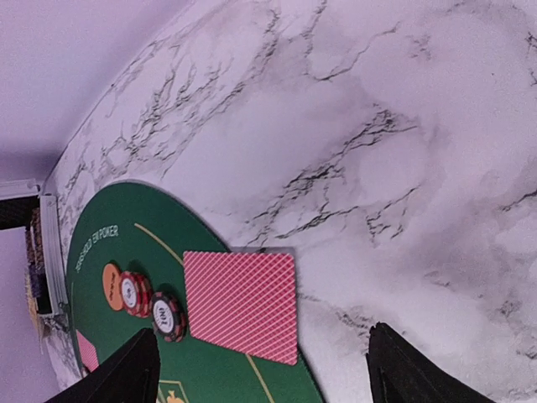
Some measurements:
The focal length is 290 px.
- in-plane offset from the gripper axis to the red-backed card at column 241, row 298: 1 cm to the left and 4 cm down
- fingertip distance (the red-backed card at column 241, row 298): 7 cm
